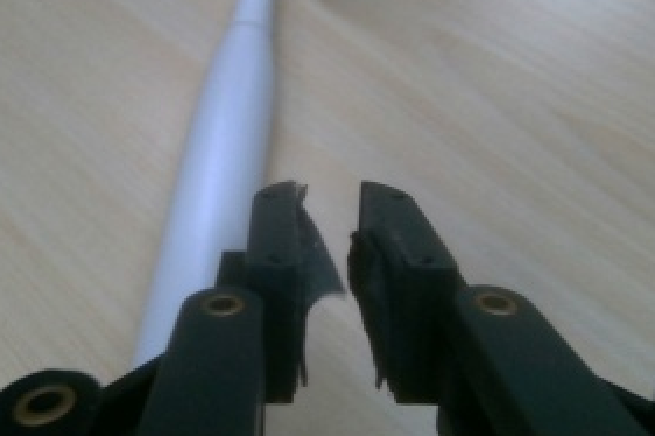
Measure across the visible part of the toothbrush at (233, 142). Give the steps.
Actual size ≈ 2.4 cm
Edges: (191, 132), (267, 151)
Size in the image = √((267 - 191)² + (151 - 132)²) = 78 px
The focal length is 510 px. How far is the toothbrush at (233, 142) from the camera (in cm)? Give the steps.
Depth = focal length · actual size / size in the image = 510 · 2.4 / 78 = 15.7 cm
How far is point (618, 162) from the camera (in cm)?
16.1
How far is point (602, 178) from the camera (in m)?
0.159
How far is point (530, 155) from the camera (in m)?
0.163
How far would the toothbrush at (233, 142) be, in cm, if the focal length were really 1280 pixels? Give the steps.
Depth = focal length · actual size / size in the image = 1280 · 2.4 / 78 = 39.4 cm
